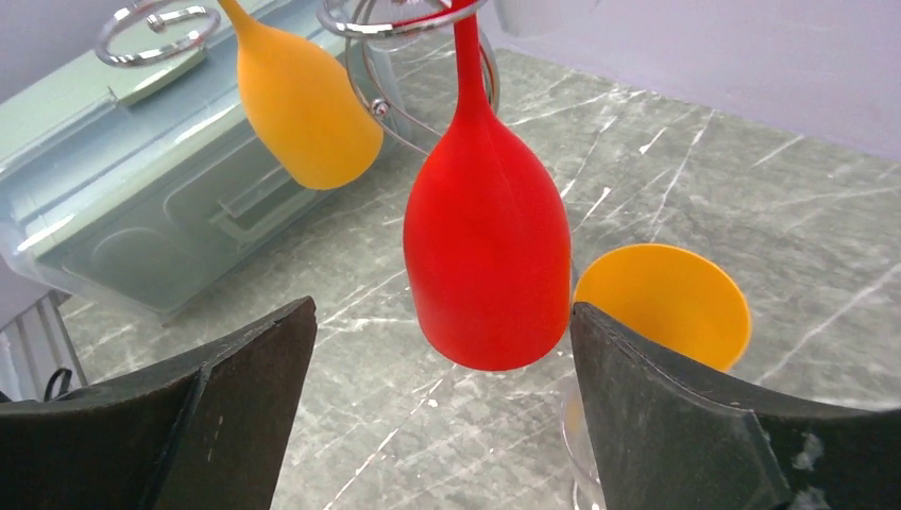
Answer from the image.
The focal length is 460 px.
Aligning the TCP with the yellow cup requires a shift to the right.
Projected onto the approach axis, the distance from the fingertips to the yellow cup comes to eight centimetres.
